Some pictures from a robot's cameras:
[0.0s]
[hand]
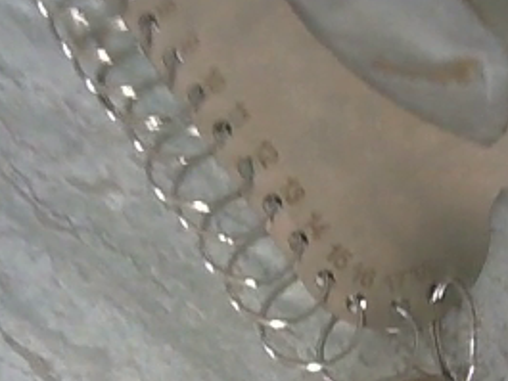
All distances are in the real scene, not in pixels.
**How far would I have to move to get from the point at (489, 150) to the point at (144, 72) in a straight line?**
Approximately 8.2 cm

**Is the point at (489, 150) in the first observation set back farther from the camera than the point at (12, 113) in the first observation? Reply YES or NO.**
NO

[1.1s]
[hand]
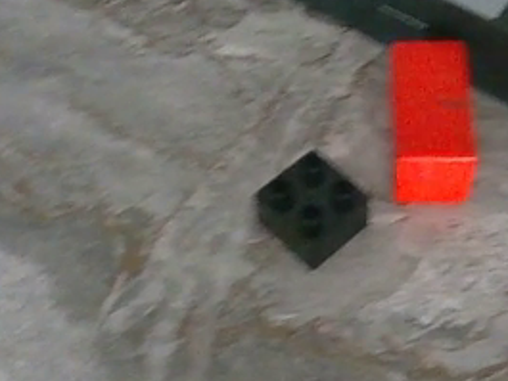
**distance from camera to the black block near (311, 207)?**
Approximately 27.7 cm

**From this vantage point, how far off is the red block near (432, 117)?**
Approximately 28.2 cm

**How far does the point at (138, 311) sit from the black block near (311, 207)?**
Approximately 7.4 cm

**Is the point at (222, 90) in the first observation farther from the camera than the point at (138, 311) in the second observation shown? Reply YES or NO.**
NO

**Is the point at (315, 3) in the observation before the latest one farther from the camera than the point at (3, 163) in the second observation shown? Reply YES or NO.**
NO

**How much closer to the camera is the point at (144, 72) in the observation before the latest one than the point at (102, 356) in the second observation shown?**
8.7 cm

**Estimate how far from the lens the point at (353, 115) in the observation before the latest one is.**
Approximately 16.7 cm

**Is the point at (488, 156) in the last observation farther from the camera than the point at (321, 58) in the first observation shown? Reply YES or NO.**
YES

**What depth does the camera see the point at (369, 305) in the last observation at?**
Approximately 27.2 cm

